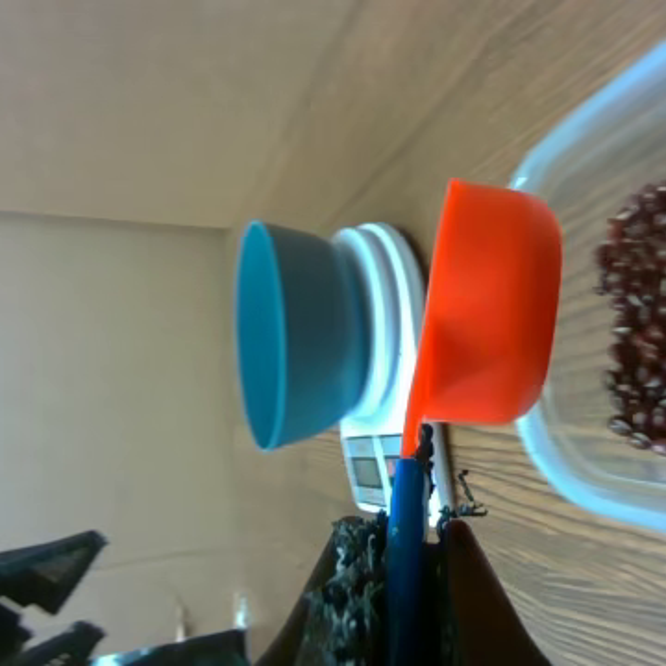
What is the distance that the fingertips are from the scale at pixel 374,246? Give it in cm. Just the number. 33.6
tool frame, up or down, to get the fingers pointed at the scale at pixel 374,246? down
